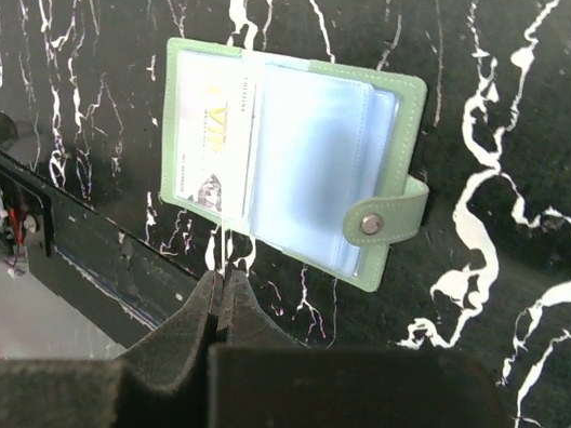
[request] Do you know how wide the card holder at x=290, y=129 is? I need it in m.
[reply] I'd say 0.100 m.
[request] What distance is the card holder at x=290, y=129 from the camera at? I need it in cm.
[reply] Close to 23.6 cm.
